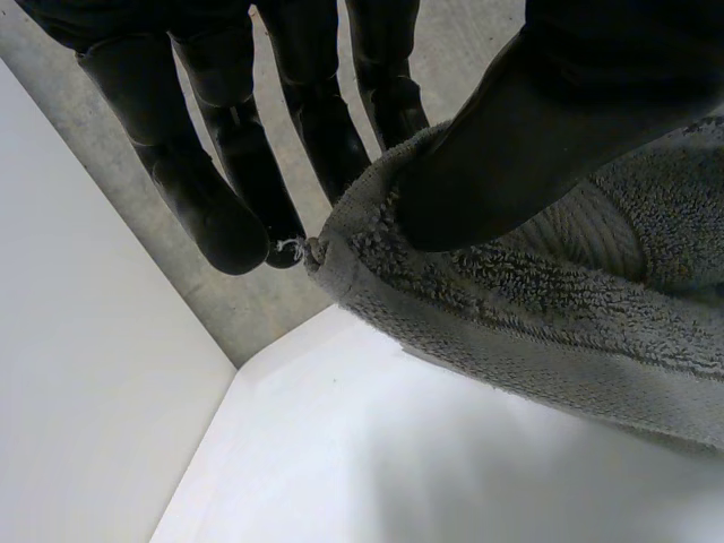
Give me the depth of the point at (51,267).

Roughly 45 cm.

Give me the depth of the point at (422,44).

Roughly 62 cm.

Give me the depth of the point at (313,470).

Roughly 29 cm.

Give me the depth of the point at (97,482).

Roughly 36 cm.

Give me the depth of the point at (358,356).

Roughly 42 cm.

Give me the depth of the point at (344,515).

Roughly 24 cm.

